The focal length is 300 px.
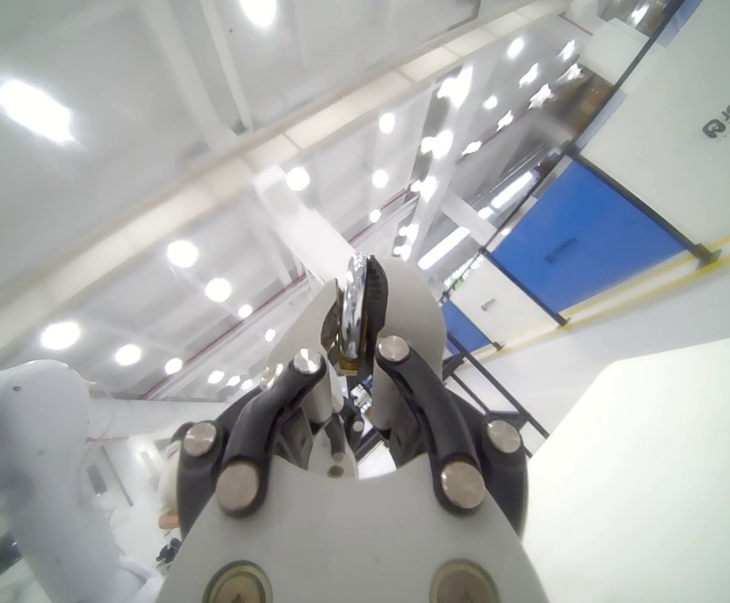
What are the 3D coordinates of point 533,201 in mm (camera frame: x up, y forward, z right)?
(845, 2450, 1426)

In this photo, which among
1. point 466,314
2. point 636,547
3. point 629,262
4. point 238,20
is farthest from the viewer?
point 466,314

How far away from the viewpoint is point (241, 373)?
614.2cm

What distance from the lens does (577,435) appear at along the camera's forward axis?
0.506 meters

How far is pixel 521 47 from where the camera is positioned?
3347 millimetres

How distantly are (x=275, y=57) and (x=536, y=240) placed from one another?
2.777m

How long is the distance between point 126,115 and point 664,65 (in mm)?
3302

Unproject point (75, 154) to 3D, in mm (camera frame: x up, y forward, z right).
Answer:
(1040, 1910, -2075)

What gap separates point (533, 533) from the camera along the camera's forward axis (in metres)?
0.401

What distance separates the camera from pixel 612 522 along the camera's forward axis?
1.062 ft

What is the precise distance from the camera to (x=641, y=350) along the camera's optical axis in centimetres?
173.1

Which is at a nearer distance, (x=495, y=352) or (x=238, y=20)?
(x=238, y=20)

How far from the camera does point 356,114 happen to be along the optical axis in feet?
8.578

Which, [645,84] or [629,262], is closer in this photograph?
[645,84]

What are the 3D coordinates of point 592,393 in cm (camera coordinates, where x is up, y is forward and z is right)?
(-17.7, 56.5, 43.5)

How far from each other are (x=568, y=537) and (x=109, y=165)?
3.127 metres

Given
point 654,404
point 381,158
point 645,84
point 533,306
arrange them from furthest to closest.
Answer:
point 381,158 → point 533,306 → point 645,84 → point 654,404

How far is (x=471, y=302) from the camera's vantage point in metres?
4.133

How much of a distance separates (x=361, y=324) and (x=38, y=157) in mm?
2947

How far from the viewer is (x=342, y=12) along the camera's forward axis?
7.439ft

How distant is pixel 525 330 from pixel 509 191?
310.8cm

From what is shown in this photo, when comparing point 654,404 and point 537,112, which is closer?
point 654,404

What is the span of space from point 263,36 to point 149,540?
20.388 ft
